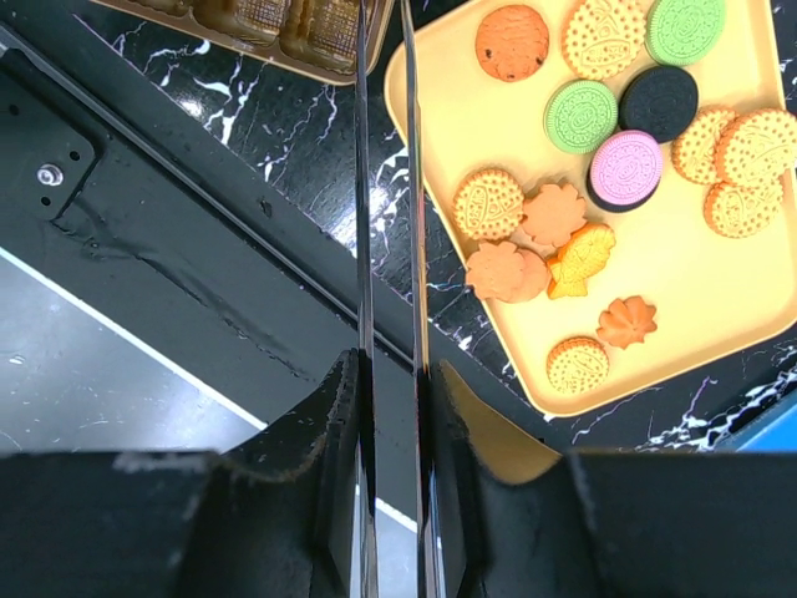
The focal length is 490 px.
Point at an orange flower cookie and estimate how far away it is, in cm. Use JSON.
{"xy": [627, 320], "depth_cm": 36.4}
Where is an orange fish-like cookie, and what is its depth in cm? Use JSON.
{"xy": [582, 258], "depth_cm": 33.3}
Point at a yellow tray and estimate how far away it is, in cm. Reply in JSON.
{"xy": [724, 293], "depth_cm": 36.4}
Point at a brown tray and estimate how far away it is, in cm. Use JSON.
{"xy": [303, 36], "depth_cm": 28.0}
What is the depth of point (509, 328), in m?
0.375
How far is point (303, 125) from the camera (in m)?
0.312
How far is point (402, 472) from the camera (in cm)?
43.5
